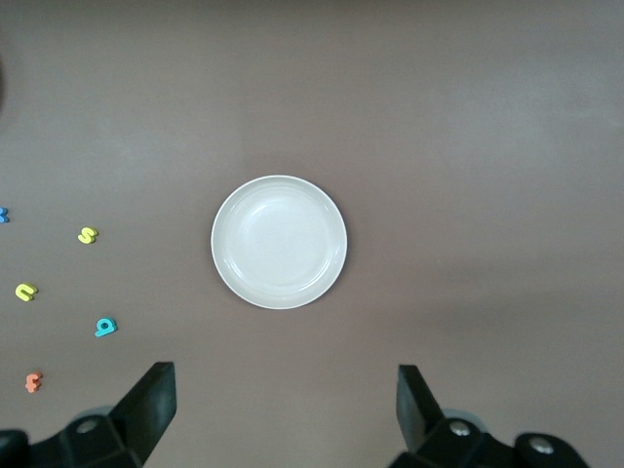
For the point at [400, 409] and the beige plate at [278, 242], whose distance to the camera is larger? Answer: The beige plate at [278, 242]
